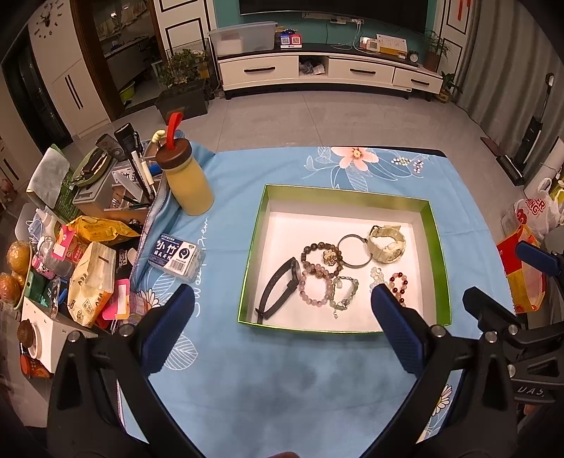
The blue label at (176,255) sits 31 cm from the camera.
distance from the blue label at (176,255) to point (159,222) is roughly 7 cm
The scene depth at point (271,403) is 22 cm.
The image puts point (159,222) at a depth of 33 cm.
